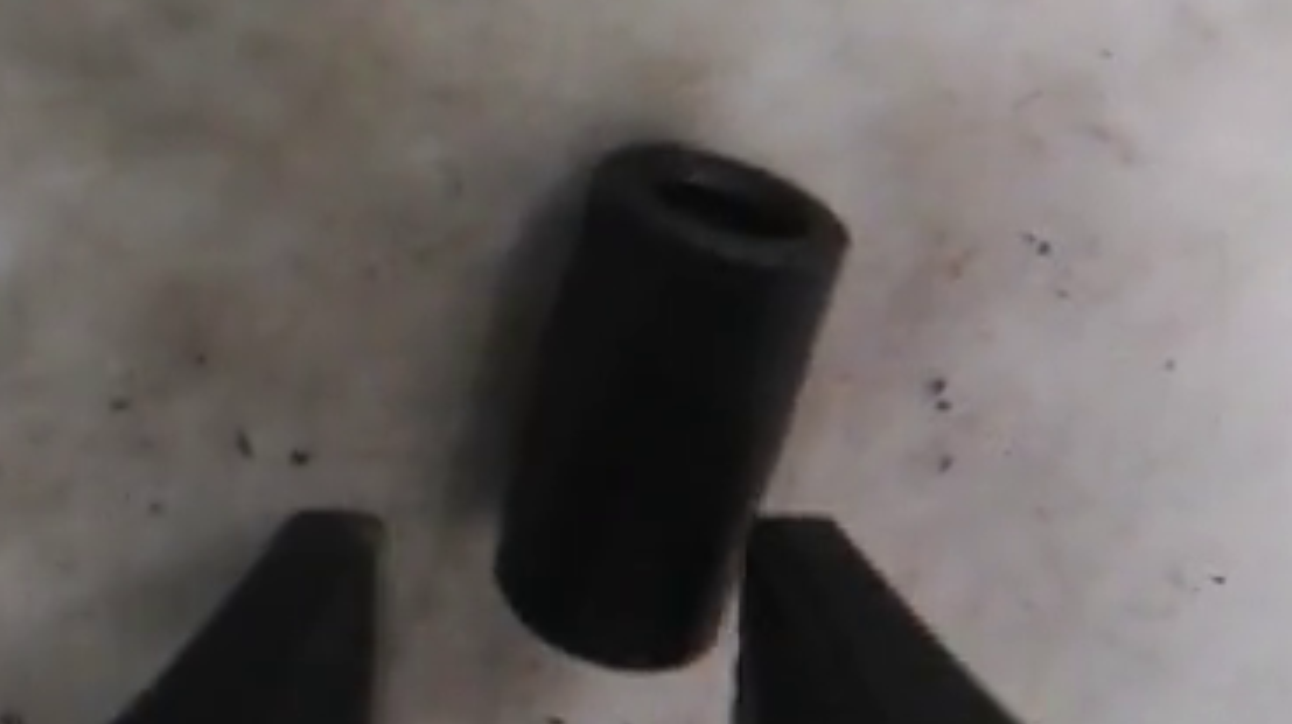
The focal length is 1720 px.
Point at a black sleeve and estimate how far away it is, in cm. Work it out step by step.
Position in the image: (674, 400)
Edges: (571, 655), (733, 160)
Size in the image = √((733 - 571)² + (655 - 160)²) = 521 px
Real size ≈ 3.7 cm
Distance = focal length × real size / size in the image = 1720 × 3.7 / 521 = 12.2 cm
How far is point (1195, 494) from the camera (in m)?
0.180
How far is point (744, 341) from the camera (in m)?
0.114
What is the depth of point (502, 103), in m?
0.115
